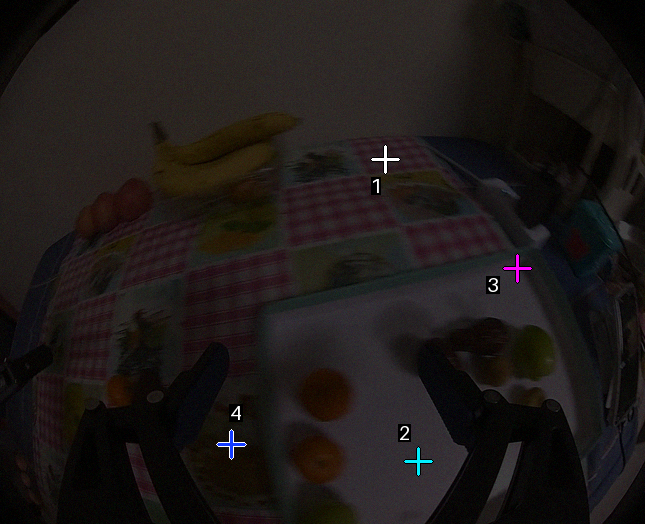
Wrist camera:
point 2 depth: 133 mm.
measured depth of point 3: 211 mm.
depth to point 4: 156 mm.
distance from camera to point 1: 344 mm.
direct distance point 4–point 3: 327 mm.
